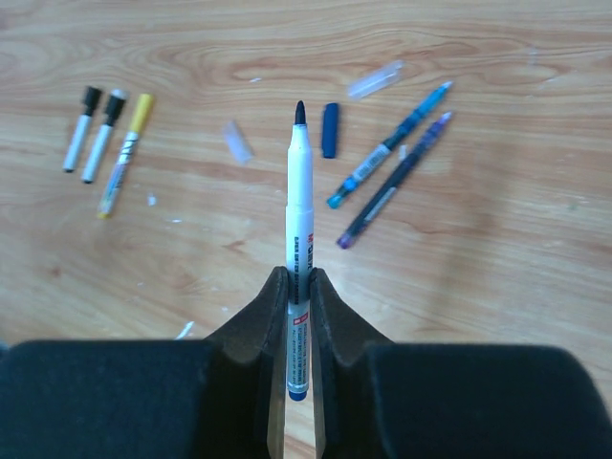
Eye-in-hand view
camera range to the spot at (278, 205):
12 in
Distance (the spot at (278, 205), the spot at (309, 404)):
6 in
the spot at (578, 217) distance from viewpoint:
9 in
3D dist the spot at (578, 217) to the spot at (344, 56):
8 in
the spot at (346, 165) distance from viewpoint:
11 in
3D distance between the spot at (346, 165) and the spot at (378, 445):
10 in
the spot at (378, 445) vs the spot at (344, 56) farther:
The spot at (344, 56)
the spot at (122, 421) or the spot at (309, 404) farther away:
The spot at (309, 404)
